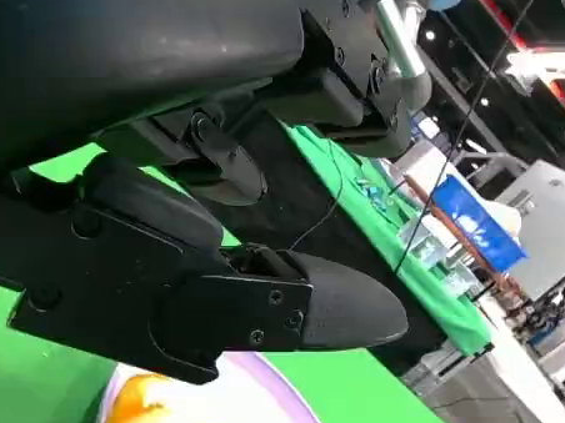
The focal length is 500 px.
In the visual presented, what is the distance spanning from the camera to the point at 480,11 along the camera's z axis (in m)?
5.287

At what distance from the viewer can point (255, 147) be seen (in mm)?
892

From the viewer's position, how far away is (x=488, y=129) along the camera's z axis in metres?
5.682

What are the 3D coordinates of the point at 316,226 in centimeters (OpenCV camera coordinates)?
(6.6, 2.8, 93.5)

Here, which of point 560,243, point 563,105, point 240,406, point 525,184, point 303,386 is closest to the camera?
point 240,406

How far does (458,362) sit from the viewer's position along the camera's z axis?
1014mm

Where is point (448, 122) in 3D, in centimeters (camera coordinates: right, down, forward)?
(194.3, -104.7, 564.9)

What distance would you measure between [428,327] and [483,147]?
17.369ft

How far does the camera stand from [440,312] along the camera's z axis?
0.963 meters

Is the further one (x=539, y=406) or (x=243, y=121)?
(x=539, y=406)

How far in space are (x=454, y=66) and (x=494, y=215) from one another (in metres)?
4.971

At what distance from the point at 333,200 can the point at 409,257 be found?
194 mm

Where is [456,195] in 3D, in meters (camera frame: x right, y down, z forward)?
(0.377, -0.035, 1.044)

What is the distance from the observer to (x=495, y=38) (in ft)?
17.516

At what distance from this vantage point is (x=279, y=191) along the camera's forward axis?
0.919 m

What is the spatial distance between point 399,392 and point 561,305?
600.1cm

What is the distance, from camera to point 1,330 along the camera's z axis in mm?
255

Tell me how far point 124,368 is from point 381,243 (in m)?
0.725

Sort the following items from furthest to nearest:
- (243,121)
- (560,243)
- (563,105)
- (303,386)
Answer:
(563,105) > (560,243) > (243,121) > (303,386)

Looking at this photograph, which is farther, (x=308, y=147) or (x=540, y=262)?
(x=540, y=262)

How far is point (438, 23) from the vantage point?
17.695ft

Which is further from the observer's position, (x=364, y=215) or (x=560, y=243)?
(x=560, y=243)

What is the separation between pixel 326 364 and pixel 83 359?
12.06 inches
